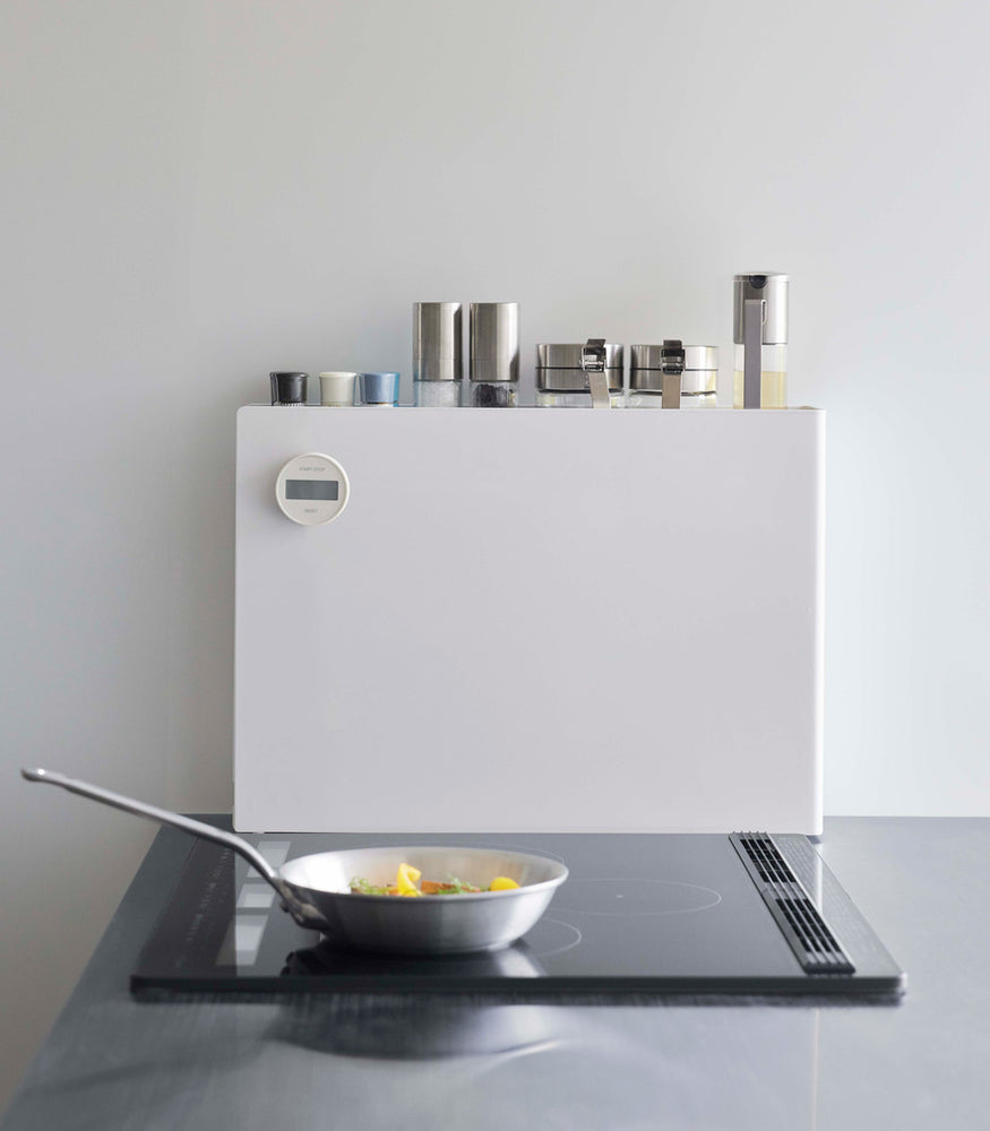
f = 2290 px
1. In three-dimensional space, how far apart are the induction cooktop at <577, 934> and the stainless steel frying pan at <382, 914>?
Around 0.18m.
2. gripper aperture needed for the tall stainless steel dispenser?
Around 0.05m.
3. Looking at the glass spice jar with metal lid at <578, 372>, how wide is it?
Around 0.09m.
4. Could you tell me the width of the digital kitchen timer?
Around 0.07m.
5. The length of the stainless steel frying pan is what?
Around 0.41m.
